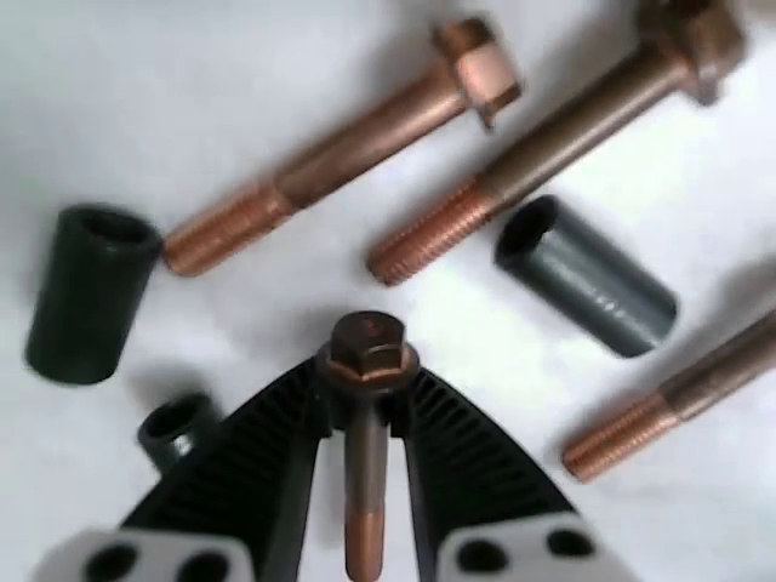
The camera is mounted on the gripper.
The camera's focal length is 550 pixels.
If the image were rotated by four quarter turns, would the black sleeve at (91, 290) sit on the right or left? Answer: left
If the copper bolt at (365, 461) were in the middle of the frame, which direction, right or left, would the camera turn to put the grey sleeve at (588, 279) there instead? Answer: right
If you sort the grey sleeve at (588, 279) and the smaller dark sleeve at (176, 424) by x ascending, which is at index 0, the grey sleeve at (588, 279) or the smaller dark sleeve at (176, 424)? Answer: the smaller dark sleeve
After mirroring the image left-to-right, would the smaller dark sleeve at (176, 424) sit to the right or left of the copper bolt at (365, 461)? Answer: right
